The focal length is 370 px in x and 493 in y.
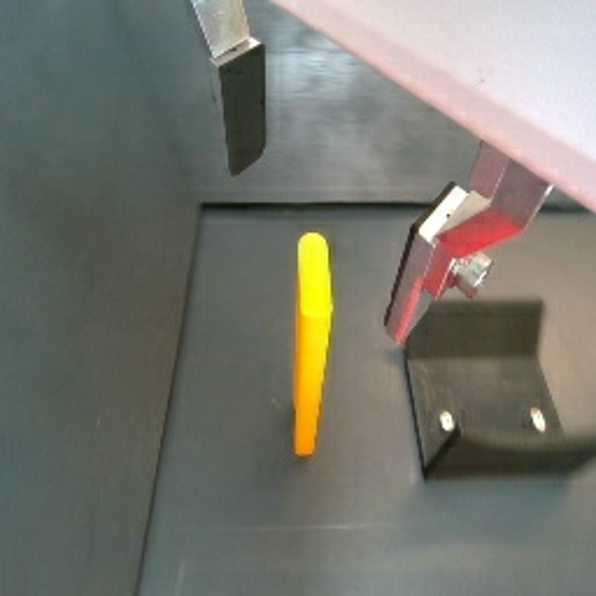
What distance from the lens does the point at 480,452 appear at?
24.4 centimetres

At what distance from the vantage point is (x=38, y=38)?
11.79 inches

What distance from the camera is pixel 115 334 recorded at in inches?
11.16

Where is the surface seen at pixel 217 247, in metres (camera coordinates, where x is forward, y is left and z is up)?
(0.389, 0.078, 0.042)

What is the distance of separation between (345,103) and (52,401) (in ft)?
1.114

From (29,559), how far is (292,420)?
7.21 inches

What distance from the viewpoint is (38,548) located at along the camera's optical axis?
210 millimetres

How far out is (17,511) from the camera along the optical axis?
0.207 m

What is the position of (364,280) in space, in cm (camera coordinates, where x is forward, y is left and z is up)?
(37.1, -7.4, 1.5)

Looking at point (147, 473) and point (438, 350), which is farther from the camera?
point (438, 350)

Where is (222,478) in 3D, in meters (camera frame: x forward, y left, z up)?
(0.284, 0.054, -0.104)

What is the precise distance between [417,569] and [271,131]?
1.095ft

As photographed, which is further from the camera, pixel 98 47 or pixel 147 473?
pixel 98 47

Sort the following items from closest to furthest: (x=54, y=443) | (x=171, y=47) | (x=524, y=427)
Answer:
(x=54, y=443)
(x=524, y=427)
(x=171, y=47)

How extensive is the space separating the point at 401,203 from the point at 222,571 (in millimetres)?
324

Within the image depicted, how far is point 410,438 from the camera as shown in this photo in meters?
0.298

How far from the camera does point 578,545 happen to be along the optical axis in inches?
10.39

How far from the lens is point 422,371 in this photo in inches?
12.54

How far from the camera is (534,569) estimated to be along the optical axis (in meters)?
0.257

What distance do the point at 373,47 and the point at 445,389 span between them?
27.6 cm

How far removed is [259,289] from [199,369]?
0.084m

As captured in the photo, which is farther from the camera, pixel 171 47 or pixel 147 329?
pixel 171 47

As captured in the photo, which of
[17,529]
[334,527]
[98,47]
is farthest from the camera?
[98,47]
